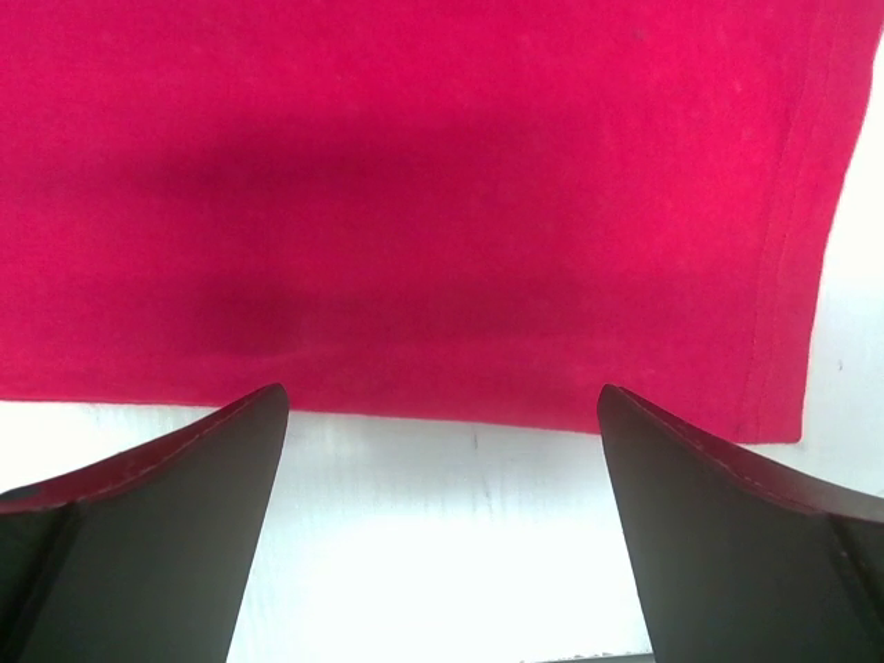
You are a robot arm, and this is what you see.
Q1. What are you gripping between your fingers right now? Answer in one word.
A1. Nothing

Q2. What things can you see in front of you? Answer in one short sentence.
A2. I can see a red cloth on a white surface and my two dark gripper fingers.

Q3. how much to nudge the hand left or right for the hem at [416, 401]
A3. Looks like 7mm left.

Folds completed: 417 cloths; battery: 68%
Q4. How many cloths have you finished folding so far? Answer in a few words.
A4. 417 cloths

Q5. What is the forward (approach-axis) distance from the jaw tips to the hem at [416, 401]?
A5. 14mm forward.

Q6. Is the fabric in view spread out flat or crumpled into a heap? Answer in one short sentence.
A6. It is spread out mostly flat.

